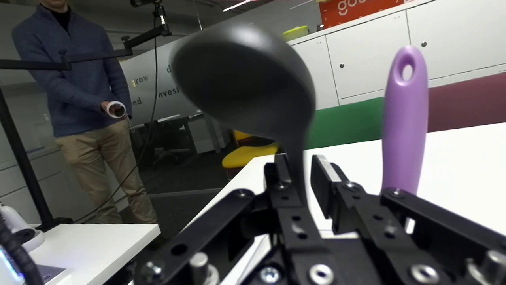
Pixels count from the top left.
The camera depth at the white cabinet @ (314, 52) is 61.2 in.
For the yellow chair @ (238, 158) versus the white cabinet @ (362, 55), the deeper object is the yellow chair.
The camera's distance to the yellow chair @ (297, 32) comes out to 69.7 in.
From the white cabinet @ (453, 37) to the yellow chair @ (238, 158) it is 55.8 in.
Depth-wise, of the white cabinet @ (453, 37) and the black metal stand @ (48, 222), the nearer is the black metal stand.
